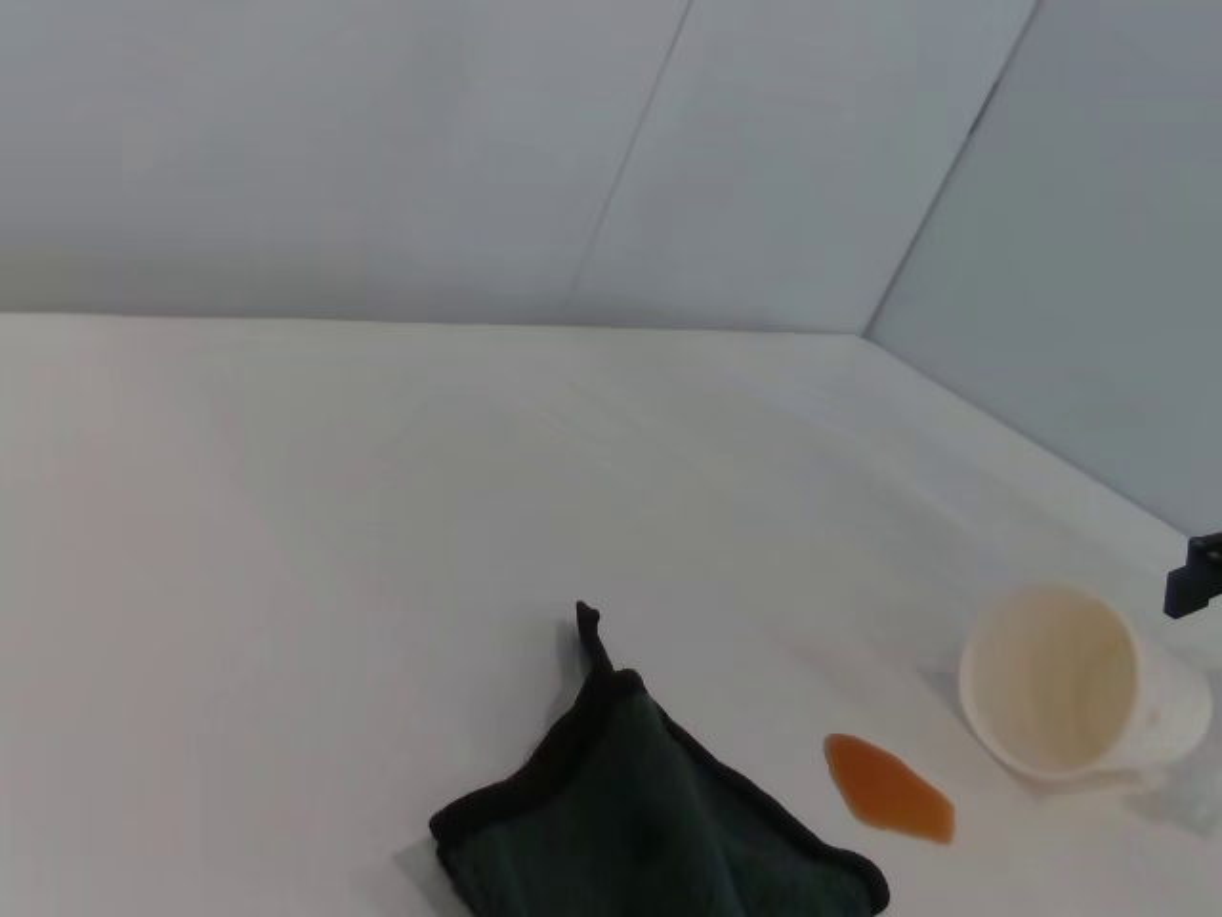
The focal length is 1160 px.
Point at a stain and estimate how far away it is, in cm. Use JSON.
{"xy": [888, 788], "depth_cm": 39.4}
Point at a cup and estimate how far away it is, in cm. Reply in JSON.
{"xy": [1070, 684], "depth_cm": 43.9}
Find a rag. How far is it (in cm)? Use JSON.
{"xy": [640, 824], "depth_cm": 30.0}
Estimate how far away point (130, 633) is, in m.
0.302
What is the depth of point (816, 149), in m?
0.774
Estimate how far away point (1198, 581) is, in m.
0.492
